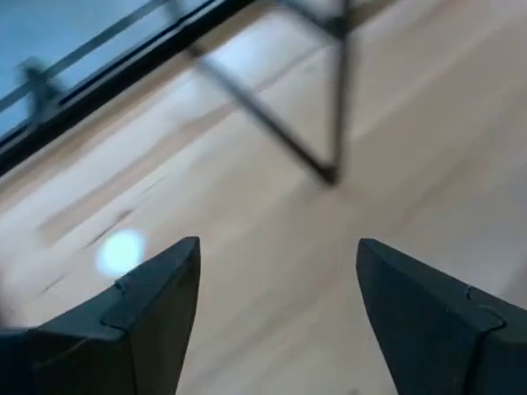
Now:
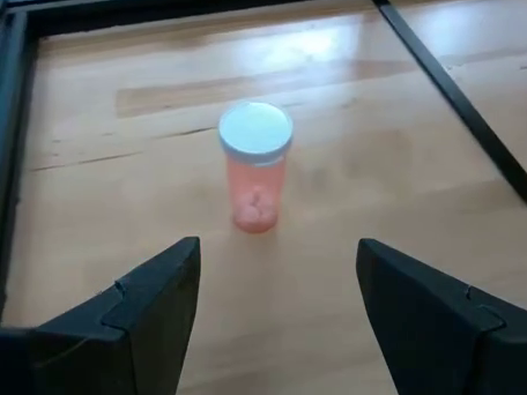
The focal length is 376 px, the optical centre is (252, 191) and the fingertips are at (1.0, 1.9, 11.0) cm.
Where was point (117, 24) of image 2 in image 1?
[11, 167]
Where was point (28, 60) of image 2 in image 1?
out of view
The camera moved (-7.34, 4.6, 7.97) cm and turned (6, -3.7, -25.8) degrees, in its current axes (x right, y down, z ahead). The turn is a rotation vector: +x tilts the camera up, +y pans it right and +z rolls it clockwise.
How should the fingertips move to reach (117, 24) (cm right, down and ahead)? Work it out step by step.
Match in image 1: (11, 167)
Lens distortion: small
Without the rotation = (11, 167) rotated by (-6, 3.7, 25.8) degrees = (70, 113)
Disparity in y = 113 - 24 = 89 px
Pixels from centre = 113 - 191 = -78 px
Depth = (focal length * move down - pixels from centre * move ahead) / disparity = (376 * 4.6 - (-78) * 7.97) / 89 = (1729.6 - (-621.66)) / 89 = 2351.26 / 89 = 26.4 cm
Right of the camera = (x - centre x) * depth / focal length = (117 - 252) * 26.4 / 376 = -9.5 cm
Down from the camera = (y - centre y) * depth / focal length = (24 - 191) * 26.4 / 376 = -11.7 cm
From the fingertips = (right, down, depth) - fingertips = (-9.5, -11.7, 26.4) - (1.0, 1.9, 11.0) = (-10.5, -13.6, 15.4) cm
If I closed now, would that point be between the fingertips? no
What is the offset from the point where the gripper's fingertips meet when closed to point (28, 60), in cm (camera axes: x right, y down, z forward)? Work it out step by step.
Match in image 1: out of view, so can't triangulate
Depth by eye ~ 23.1 cm
Right of the camera = (x - centre x) * depth / focal length = (28 - 252) * 23.1 / 376 = -13.8 cm
Down from the camera = (y - centre y) * depth / focal length = (60 - 191) * 23.1 / 376 = -8.0 cm
From the fingertips = (right, down, depth) - fingertips = (-13.8, -8.0, 23.1) - (1.0, 1.9, 11.0) = (-14.8, -9.9, 12.1) cm
If I closed now, would that point be between the fingertips? no
